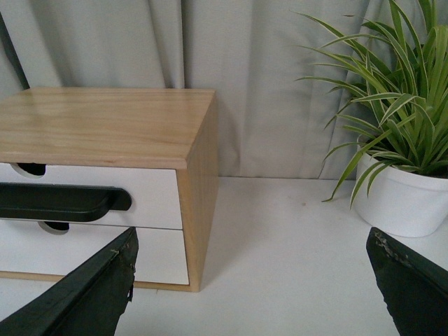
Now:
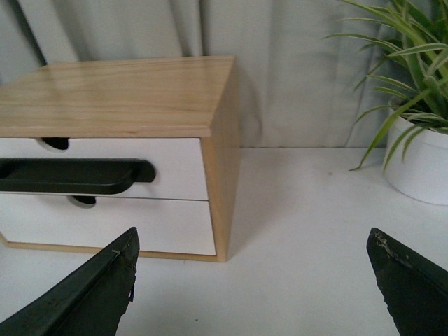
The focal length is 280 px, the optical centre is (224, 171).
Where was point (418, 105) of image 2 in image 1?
[382, 143]
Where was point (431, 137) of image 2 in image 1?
[393, 173]
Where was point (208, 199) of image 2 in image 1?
[182, 229]
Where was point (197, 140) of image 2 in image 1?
[173, 171]
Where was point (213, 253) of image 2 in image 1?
[186, 282]
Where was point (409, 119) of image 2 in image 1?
[373, 156]
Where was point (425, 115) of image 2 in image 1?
[387, 154]
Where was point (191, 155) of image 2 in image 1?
[167, 185]
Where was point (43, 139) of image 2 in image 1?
[18, 165]
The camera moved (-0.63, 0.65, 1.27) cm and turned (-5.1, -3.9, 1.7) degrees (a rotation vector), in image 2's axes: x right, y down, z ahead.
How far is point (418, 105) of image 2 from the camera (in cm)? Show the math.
Match in image 1: (382, 143)
Lens distortion: small
With the camera's turn undone = (382, 143) rotated by (5.1, 3.9, -1.7) degrees = (409, 110)
Parallax in x = 409 - 418 = -9 px, too small to triangulate
Estimated depth ≈ 41.6 cm
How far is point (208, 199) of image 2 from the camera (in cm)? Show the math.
Match in image 1: (182, 229)
Lens distortion: small
With the camera's turn undone = (182, 229) rotated by (5.1, 3.9, -1.7) degrees = (203, 204)
Parallax in x = 203 - 208 = -5 px, too small to triangulate
Estimated depth ≈ 31.6 cm
